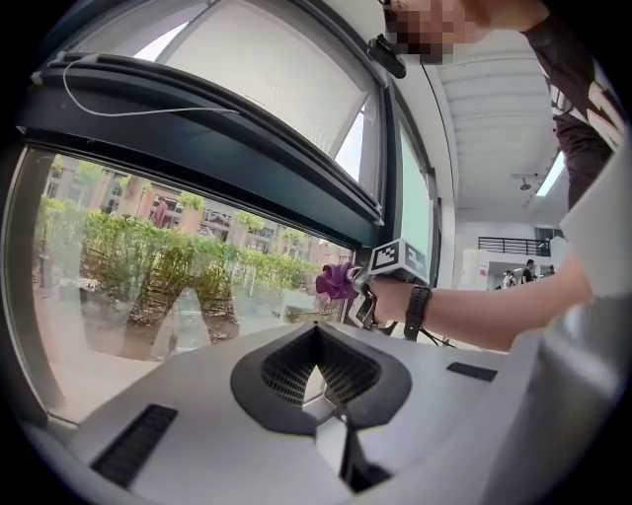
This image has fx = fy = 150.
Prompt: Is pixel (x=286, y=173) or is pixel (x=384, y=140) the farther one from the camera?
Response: pixel (x=384, y=140)

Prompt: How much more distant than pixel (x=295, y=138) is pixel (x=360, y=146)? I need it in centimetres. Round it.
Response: approximately 32 cm

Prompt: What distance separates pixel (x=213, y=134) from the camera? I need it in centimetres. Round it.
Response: approximately 13 cm

